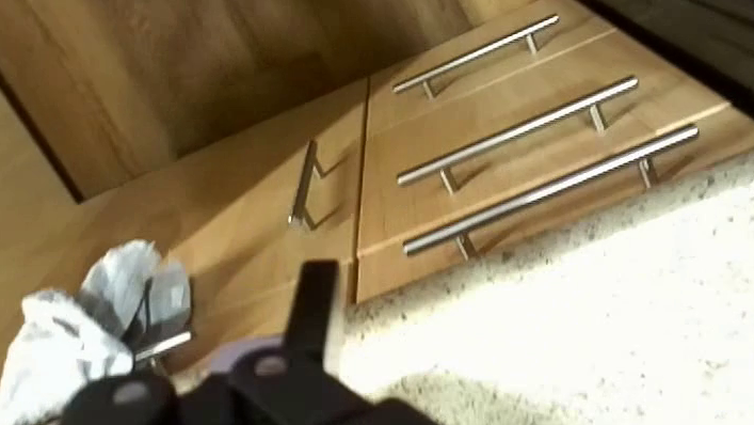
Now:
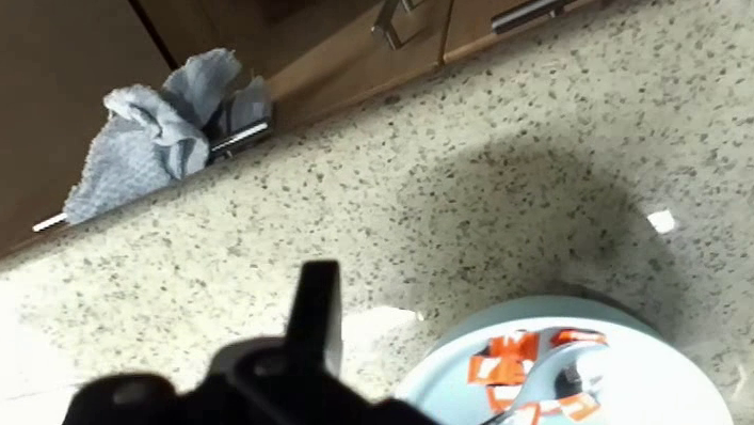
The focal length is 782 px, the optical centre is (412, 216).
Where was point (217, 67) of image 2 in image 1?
[136, 264]
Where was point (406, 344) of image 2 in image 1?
out of view
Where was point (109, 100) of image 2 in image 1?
[26, 307]
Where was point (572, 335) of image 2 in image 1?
out of view
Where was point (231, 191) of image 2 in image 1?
hidden
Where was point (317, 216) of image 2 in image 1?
out of view
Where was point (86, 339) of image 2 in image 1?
out of view
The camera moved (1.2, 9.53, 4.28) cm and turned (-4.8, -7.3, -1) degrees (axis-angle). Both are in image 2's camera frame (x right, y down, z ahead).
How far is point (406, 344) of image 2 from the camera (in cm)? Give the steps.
In image 1: out of view, so can't triangulate
Estimated depth ~ 49.2 cm
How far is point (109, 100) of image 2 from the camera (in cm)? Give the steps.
In image 1: (26, 307)
Lens distortion: small
Corrected for the turn = (26, 307) rotated by (4.8, 7.3, 1) degrees = (144, 233)
Shift in y = 233 - 100 = 133 px
Pixels from centre = 233 - 216 = 17 px
Depth = (focal length * move down - pixels from centre * move ahead) / shift = (782 * 9.53 - 17 * 4.28) / 133 = (7452.46 - 72.76) / 133 = 7379.7 / 133 = 55.5 cm
